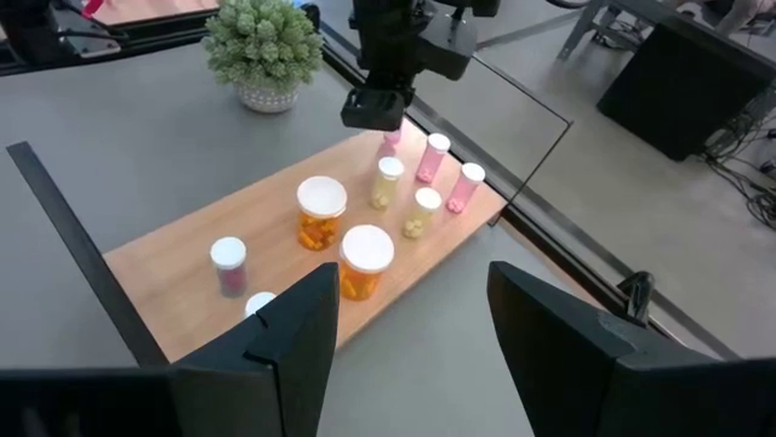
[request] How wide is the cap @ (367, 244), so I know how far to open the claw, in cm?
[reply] That'd be about 4.4 cm.
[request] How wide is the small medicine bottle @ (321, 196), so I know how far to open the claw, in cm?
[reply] That'd be about 3.6 cm.
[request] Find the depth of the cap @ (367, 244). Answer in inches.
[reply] The camera is 13.2 in from the cap @ (367, 244).
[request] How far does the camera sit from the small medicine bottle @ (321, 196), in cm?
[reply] The small medicine bottle @ (321, 196) sits about 35.4 cm away.
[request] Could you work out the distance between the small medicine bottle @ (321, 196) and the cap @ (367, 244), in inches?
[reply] Best guess: 2.5 in.
